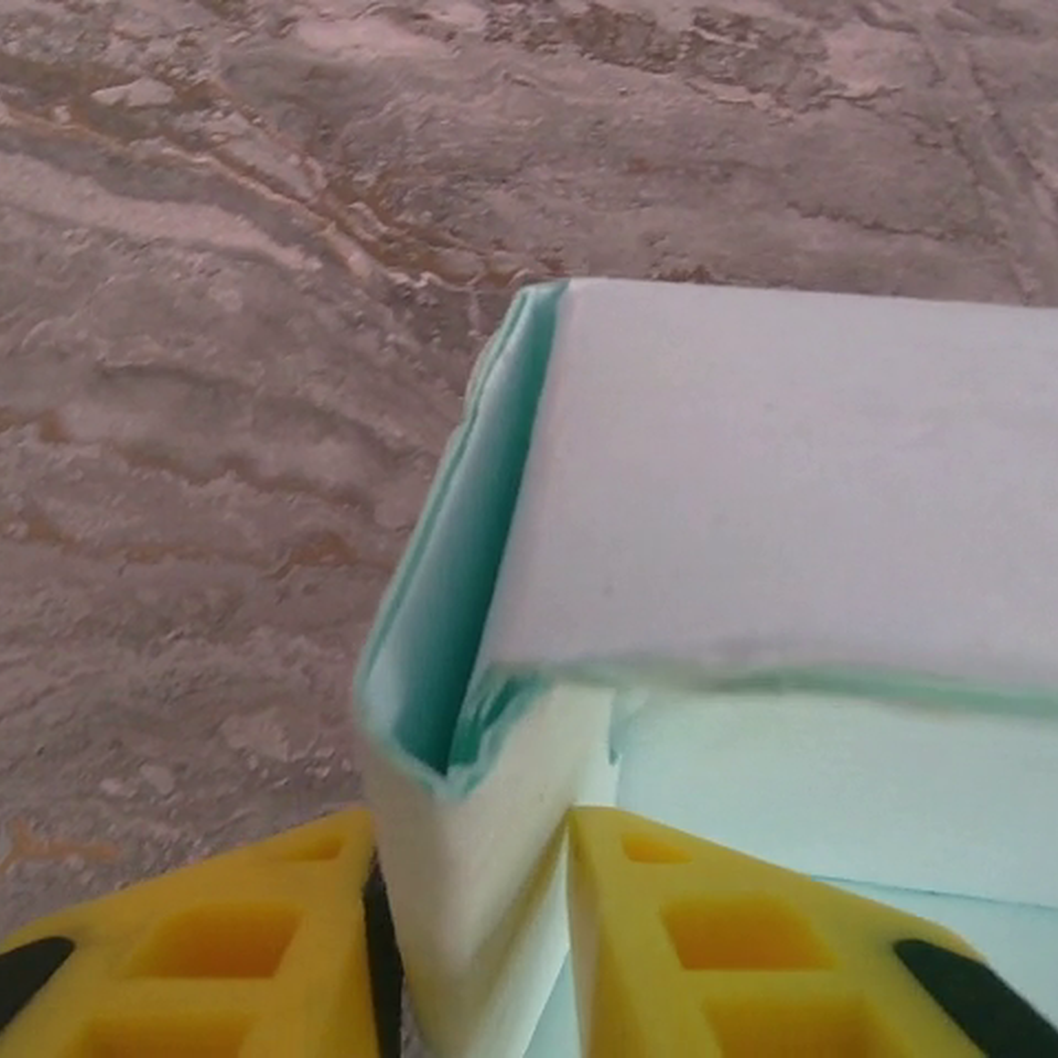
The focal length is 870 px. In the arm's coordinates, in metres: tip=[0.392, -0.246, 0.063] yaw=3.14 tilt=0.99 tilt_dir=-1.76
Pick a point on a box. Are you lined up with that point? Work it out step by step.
Box: pixel (834, 474)
Going straight down, the gripper lands at: (481, 855)
Gap right in the picture ≈ 0.015 m
Gap up in the picture ≈ 0.022 m
Picture right, in the arm's axes = (cos(yaw), sin(yaw)) = (cos(3.14), sin(3.14)) = (-1.000, 0.002)
Picture up, in the arm's axes = (-sin(yaw), cos(yaw)) = (-0.002, -1.000)
Move = gap right · picture right + gap up · picture up = 0.015 · (-1.000, 0.002) + 0.022 · (-0.002, -1.000) = (-0.015, -0.022) m
Goal = tip + move = (0.392, -0.246) + (-0.015, -0.022) = (0.377, -0.268) m
Distance to move = √((-0.015)² + (-0.022)²) = 0.027 m
Lined up (within 0.02 m)? 0.027 ≥ 0.02, so no
